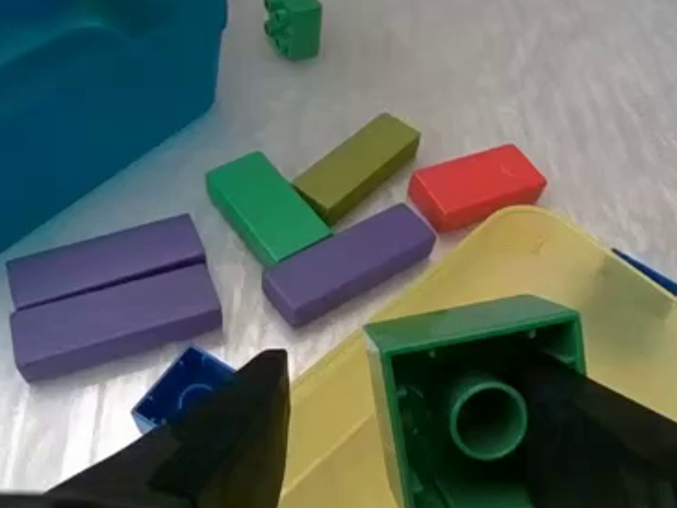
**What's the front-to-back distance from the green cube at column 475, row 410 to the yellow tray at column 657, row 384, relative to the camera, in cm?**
10.7

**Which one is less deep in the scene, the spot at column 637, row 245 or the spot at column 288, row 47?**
spot at column 637, row 245

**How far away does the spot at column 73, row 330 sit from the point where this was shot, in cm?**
21.9

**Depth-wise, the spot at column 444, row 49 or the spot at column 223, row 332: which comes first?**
spot at column 223, row 332

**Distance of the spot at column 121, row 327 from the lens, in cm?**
22.2

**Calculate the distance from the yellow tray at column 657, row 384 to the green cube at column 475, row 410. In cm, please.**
14.0

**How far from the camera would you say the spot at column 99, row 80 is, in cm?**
24.2

